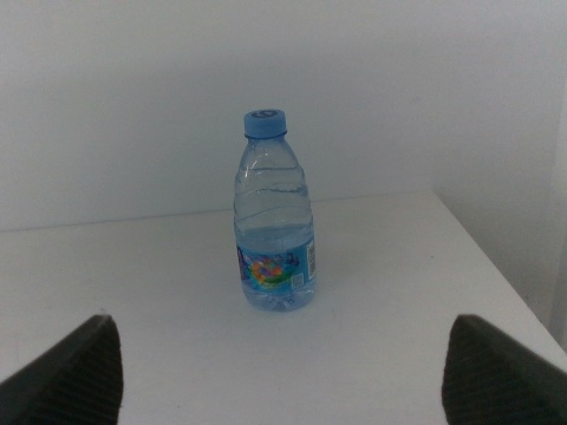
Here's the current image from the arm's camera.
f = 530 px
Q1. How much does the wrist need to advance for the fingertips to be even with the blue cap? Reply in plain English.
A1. That'd be 29.3 cm.

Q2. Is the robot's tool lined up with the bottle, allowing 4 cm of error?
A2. no

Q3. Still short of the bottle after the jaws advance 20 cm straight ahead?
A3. yes

